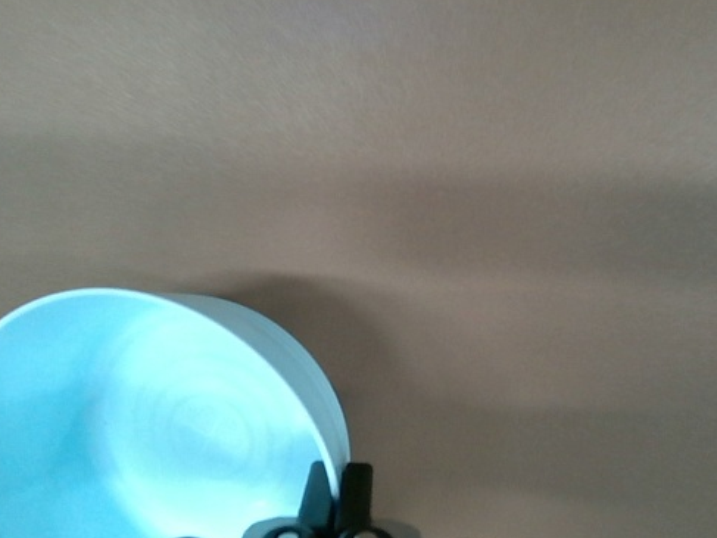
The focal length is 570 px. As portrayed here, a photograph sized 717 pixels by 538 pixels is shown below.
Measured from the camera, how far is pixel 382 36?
0.184 metres

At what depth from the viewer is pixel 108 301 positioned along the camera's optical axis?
169 millimetres

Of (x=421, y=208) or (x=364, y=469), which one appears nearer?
(x=364, y=469)

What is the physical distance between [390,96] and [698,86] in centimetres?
9.7

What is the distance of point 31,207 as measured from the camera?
0.212m

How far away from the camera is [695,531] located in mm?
205

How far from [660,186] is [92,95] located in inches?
7.62

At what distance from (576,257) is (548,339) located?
0.100ft

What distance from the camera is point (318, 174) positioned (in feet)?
0.643

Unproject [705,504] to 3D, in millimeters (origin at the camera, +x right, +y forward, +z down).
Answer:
(130, 202, 88)

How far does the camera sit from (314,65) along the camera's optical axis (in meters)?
0.189

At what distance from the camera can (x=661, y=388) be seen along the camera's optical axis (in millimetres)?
196

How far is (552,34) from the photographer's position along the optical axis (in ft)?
0.582

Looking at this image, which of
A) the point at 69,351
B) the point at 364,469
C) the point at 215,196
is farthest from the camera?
the point at 215,196

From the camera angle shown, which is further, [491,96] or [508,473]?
[508,473]

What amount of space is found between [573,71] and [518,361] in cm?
9.9

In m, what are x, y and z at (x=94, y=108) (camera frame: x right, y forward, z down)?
(-0.091, 0.201, -0.055)
